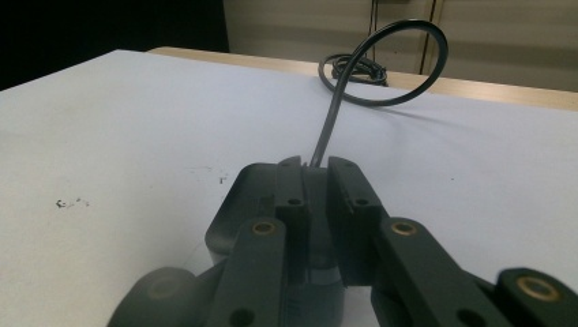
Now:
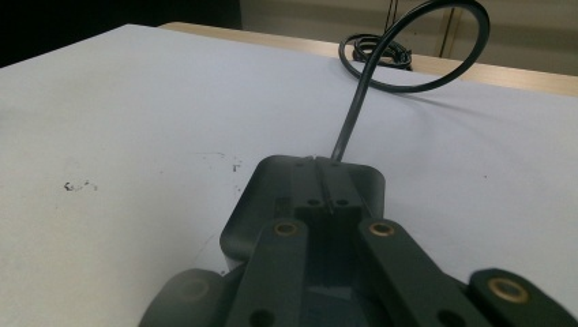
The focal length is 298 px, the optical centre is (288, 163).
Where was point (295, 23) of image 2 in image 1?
[280, 45]
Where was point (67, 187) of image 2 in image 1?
[59, 204]
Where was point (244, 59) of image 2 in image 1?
[230, 80]
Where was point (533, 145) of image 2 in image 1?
[495, 149]
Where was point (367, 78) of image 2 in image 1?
[340, 91]
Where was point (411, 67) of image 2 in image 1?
[386, 83]
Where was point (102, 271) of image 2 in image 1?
[95, 281]
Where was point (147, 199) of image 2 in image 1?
[138, 212]
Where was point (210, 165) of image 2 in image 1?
[198, 178]
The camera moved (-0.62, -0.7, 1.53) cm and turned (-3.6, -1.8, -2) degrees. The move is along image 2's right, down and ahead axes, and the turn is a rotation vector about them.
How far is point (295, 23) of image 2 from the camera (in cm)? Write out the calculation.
Match in image 1: (280, 45)
Lens distortion: small
With the camera's turn undone = (280, 45) rotated by (3.6, 1.8, 2) degrees = (294, 23)
Disparity in x = 294 - 295 = -1 px, too small to triangulate
Estimated depth: about 149.2 cm
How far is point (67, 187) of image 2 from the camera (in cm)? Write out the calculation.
Match in image 1: (59, 204)
Lens distortion: small
With the camera's turn undone = (59, 204) rotated by (3.6, 1.8, 2) degrees = (74, 177)
Disparity in y = 177 - 187 = -10 px
Pixels from centre = 177 - 163 = 14 px
Depth = (focal length * move down - pixels from centre * move ahead) / disparity = (298 * (-0.7) - 14 * 1.53) / (-10) = (-208.6 - 21.42) / (-10) = -230.02 / (-10) = 23.0 cm
